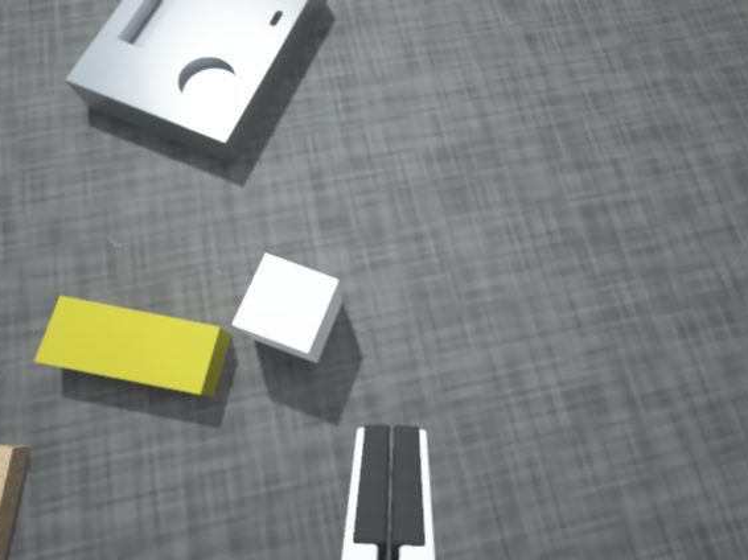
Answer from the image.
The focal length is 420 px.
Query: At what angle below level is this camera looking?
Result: 71 degrees.
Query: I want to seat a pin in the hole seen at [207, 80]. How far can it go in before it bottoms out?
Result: 0.2 inches.
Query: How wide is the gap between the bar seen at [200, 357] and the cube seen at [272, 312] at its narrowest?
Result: 0.4 inches.
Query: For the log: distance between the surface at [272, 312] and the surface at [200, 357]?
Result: 1.6 inches.
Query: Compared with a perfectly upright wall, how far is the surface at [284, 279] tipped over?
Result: 90 degrees.
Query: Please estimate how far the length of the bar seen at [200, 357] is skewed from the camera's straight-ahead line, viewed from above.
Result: 82 degrees.
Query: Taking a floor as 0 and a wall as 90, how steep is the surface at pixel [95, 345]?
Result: 0 degrees.
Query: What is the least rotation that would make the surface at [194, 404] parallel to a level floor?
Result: 0 degrees.
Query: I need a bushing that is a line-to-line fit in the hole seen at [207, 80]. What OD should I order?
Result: 1.2 inches.
